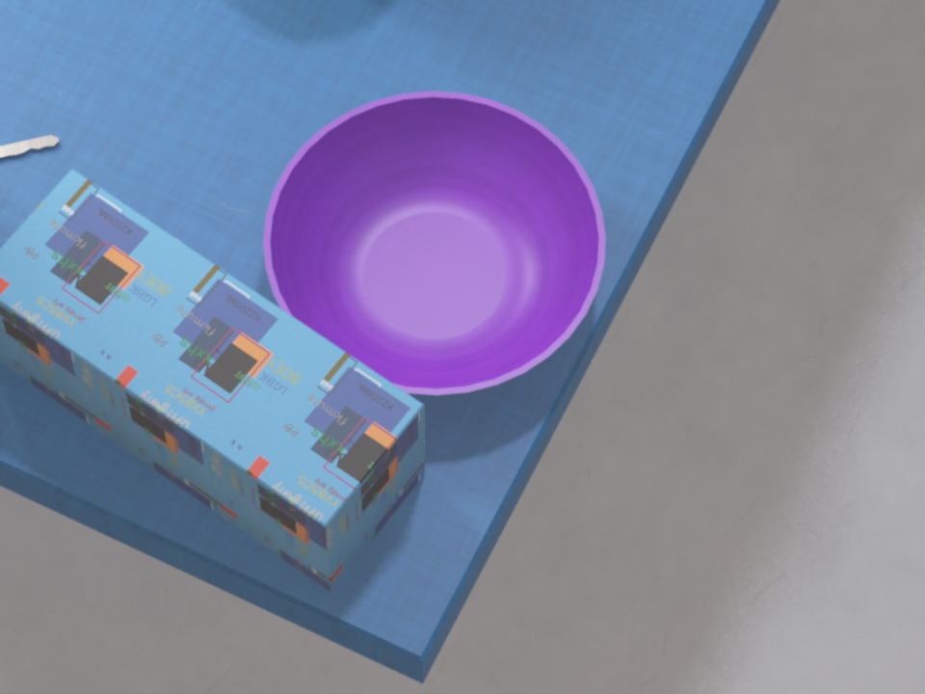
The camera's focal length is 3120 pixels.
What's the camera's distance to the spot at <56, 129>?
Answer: 1.46 metres
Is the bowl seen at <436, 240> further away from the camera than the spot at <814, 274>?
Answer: Nope
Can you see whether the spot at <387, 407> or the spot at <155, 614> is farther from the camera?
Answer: The spot at <155, 614>
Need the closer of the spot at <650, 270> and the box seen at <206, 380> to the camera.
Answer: The box seen at <206, 380>
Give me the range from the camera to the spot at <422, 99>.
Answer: 1.43 metres
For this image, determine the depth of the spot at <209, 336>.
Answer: 1.33 metres
